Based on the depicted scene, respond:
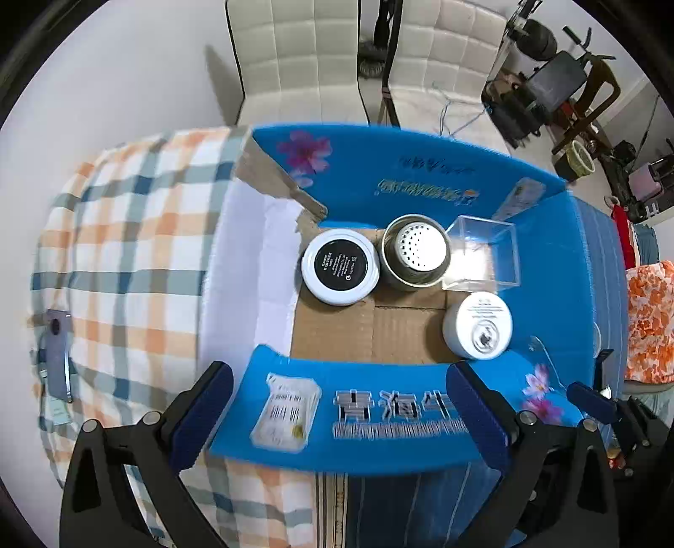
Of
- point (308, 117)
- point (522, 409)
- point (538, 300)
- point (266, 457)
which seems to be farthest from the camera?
point (308, 117)

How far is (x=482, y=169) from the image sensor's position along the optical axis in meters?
0.19

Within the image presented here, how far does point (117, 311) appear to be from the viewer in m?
0.25

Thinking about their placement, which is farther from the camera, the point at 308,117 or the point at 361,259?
the point at 308,117

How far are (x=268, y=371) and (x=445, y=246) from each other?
0.649 ft

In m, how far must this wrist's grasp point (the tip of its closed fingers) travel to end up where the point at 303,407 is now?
0.09

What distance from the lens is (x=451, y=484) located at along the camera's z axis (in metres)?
0.23

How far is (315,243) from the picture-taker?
241 mm

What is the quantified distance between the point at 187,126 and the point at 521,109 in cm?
167.8

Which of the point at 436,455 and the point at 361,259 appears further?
the point at 361,259

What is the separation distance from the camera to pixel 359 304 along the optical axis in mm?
263

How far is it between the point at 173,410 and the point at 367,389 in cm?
17.5

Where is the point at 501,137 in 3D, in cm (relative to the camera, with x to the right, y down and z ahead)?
(58.6, -53.9, 67.5)

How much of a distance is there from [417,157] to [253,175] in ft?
0.46

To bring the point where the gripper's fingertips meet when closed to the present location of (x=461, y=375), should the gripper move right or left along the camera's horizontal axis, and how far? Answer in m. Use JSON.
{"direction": "right", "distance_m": 0.052}

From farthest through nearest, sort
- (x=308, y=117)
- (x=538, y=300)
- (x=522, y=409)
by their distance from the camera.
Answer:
(x=308, y=117) → (x=538, y=300) → (x=522, y=409)

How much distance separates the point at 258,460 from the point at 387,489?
0.19 metres

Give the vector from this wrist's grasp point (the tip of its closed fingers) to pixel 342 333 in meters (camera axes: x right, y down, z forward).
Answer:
(0.004, 0.012, 0.126)

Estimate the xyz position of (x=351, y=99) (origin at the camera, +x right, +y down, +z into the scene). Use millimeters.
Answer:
(43, -610, 679)

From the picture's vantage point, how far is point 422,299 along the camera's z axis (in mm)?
268

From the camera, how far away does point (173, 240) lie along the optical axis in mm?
267

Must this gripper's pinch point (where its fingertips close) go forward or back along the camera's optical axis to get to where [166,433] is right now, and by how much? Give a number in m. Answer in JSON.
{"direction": "back", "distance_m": 0.071}

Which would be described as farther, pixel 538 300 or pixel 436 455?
pixel 538 300

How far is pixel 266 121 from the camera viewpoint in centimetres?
66.6

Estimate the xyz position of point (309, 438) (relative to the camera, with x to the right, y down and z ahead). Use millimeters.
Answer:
(-21, 108, 161)

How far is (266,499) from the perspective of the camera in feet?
0.72

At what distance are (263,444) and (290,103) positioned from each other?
889 millimetres
